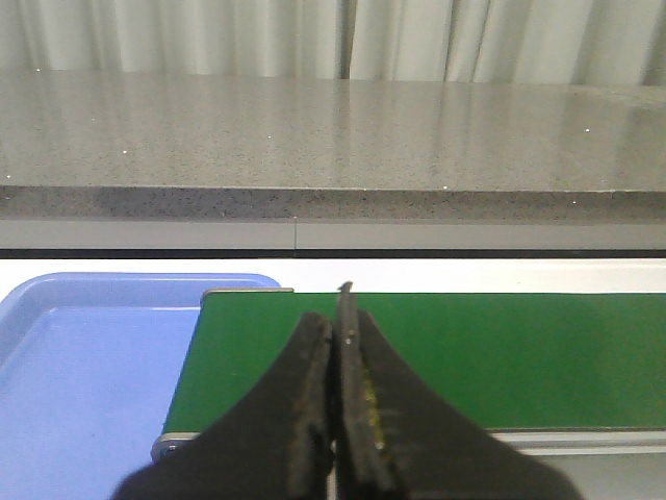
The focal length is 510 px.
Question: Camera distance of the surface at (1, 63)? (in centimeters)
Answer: approximately 109.1 cm

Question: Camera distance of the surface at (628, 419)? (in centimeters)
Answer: approximately 33.0 cm

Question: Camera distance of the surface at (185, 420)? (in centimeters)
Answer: approximately 32.0 cm

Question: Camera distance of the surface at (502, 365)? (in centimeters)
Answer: approximately 36.9 cm

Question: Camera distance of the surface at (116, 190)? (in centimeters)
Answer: approximately 57.4 cm

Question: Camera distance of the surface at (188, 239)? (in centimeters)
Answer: approximately 61.7 cm

